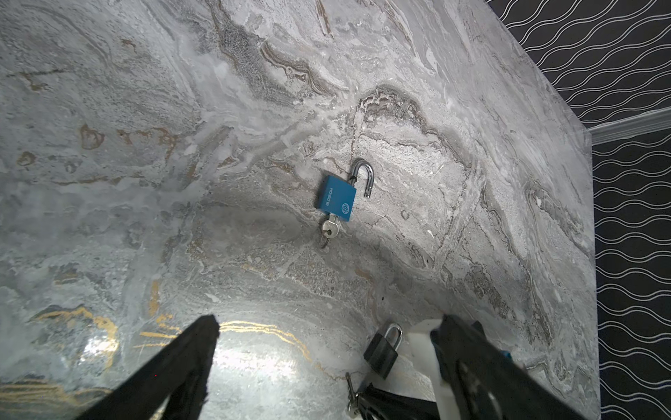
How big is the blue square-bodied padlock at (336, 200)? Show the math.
Actual span ≈ 3.4 cm
Edges: (332, 213), (344, 181)
Span in the image = sqrt((344 - 332)^2 + (213 - 181)^2) = 34 px
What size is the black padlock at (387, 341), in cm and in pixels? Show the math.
Actual span ≈ 5.3 cm
Edges: (372, 369), (397, 324)
Span in the image = sqrt((397 - 372)^2 + (369 - 324)^2) = 51 px
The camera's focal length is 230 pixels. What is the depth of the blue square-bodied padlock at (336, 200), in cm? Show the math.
Depth = focal length * actual span / span in the image = 230 * 3.4 / 34 = 23.0 cm
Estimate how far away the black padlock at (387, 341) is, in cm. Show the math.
Depth = focal length * actual span / span in the image = 230 * 5.3 / 51 = 23.9 cm
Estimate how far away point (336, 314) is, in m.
0.24
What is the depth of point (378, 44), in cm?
30.8
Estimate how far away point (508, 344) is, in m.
0.37
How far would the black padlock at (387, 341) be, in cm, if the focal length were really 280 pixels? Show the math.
Depth = focal length * actual span / span in the image = 280 * 5.3 / 51 = 29.1 cm
